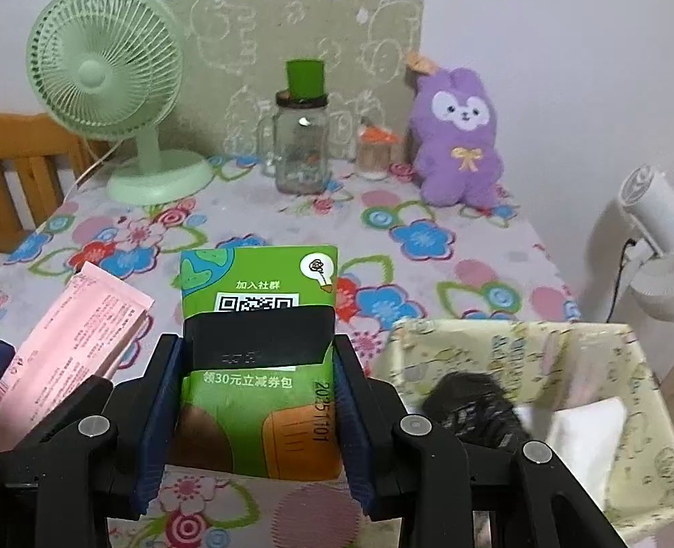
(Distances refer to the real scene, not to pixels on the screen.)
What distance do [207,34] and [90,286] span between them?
58.4 centimetres

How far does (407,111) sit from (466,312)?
382 millimetres

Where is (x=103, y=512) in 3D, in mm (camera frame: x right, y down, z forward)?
(-41, 46, 60)

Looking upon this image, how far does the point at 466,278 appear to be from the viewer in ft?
1.504

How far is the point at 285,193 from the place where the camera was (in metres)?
0.586

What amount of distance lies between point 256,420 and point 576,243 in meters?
0.896

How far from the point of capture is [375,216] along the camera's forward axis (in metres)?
0.549

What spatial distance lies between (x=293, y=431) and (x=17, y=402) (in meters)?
0.099

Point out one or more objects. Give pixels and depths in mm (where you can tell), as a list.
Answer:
- fabric basket [649,387]
- glass mug [302,150]
- green fan [116,82]: 397 mm
- small jar [374,153]: 609 mm
- purple plush rabbit [457,140]: 551 mm
- green tissue pack [258,319]: 113 mm

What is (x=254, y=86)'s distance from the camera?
61.9 centimetres

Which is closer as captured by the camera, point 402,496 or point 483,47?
point 402,496

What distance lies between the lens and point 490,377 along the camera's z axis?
253 millimetres

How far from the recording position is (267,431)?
0.097 metres

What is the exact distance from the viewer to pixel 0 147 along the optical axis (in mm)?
617

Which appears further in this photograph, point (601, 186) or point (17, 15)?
point (601, 186)

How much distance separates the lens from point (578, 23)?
532 millimetres

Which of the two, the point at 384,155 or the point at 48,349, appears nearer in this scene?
the point at 48,349

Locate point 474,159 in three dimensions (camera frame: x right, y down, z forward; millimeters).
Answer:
(198, -155, 553)
